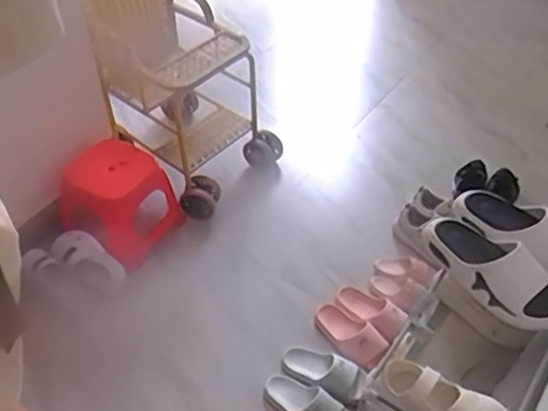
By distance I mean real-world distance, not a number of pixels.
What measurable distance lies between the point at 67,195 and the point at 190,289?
0.499m

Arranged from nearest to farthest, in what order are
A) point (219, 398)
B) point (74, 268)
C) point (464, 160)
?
point (219, 398), point (74, 268), point (464, 160)

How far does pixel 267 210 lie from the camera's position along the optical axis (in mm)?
2260

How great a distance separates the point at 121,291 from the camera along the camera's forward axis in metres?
1.928

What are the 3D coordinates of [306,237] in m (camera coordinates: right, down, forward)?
(0.109, 0.109, 2.115)

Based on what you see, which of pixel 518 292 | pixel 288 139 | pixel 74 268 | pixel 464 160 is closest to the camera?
pixel 518 292

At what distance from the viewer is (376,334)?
1763mm

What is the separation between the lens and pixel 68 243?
193.0cm

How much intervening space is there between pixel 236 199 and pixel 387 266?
0.608m

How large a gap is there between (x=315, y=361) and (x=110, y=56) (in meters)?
1.209

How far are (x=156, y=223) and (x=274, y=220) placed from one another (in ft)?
1.356

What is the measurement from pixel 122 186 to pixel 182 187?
0.208 metres

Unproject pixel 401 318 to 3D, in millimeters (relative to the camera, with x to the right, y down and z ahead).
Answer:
(356, 317, 1772)

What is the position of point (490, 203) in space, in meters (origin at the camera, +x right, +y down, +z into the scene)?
(0.459, -0.005, 1.352)

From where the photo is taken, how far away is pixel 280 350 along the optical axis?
178.9cm

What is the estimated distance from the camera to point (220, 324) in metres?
1.894

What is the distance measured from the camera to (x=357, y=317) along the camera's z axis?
1.825 metres

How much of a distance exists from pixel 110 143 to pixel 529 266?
1.369 m

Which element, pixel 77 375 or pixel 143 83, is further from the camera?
pixel 143 83

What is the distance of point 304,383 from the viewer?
169.1 cm

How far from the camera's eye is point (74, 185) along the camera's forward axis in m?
2.007

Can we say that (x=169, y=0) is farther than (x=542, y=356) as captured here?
Yes

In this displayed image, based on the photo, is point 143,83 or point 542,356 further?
point 143,83
